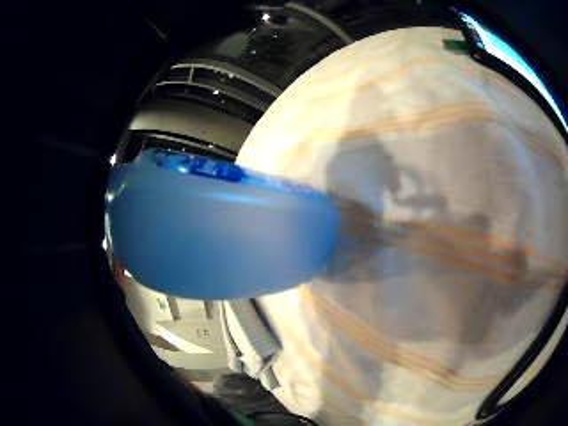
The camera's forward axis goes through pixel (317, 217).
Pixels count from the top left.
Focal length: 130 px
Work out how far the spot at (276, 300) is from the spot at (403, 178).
Approximately 16.6 centimetres
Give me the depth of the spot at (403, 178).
Approximately 6.2 centimetres
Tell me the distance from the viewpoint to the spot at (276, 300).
Approximately 13.4 centimetres
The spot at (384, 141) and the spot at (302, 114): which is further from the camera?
The spot at (302, 114)
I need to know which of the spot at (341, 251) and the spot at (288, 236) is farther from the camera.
The spot at (341, 251)
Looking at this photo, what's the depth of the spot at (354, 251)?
Approximately 7.8 centimetres
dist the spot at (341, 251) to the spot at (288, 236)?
Approximately 4.2 centimetres
